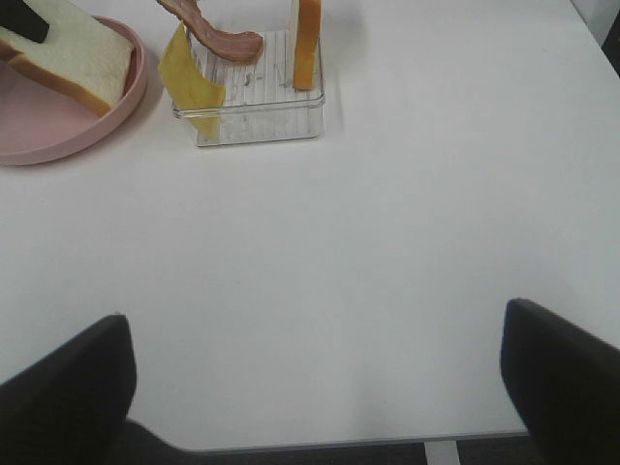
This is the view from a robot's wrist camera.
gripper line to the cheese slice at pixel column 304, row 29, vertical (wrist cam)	7.2 cm up
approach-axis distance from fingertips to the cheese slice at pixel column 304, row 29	36.0 cm
